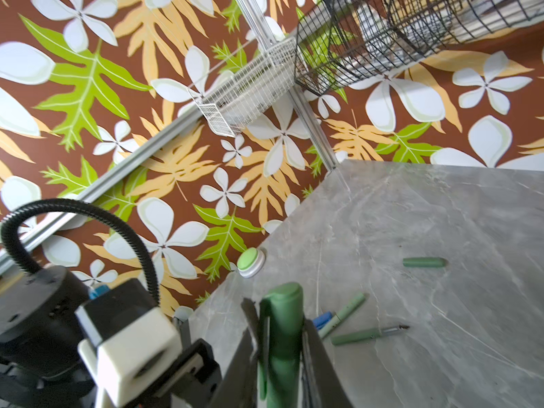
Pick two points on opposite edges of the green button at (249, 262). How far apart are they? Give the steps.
Real size ≈ 8.7 cm
Edge pixels: (239, 273), (261, 251)
Apparent size = √((261 − 239)² + (273 − 251)²) = 31 px
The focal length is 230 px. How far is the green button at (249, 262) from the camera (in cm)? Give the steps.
Distance from the camera = focal length × real size / apparent size = 230 × 8.7 / 31 = 64.5 cm
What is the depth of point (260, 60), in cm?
67.2
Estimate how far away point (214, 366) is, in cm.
19.6
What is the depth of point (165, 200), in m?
0.652
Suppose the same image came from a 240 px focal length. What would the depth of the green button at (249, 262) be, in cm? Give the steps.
Distance from the camera = focal length × real size / apparent size = 240 × 8.7 / 31 = 67.4 cm
